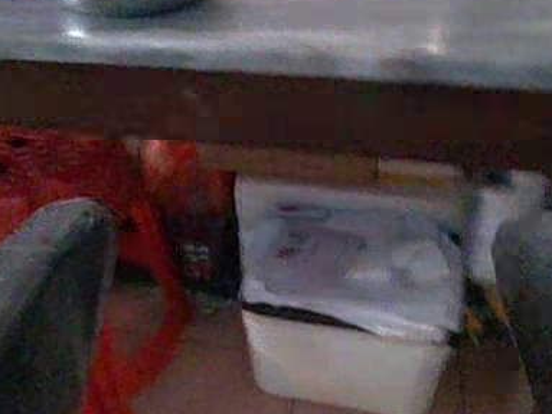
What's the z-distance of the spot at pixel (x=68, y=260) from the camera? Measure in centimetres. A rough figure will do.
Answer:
Roughly 8 centimetres.
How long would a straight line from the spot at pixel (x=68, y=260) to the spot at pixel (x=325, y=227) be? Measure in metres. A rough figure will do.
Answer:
Roughly 0.87 metres.
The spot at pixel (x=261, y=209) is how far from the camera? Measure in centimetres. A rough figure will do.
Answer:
Roughly 101 centimetres.
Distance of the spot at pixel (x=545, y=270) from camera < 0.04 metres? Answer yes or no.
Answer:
No.
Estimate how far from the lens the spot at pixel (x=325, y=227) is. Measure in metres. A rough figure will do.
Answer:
Roughly 0.94 metres.
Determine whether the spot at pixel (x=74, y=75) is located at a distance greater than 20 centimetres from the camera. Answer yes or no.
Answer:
Yes.
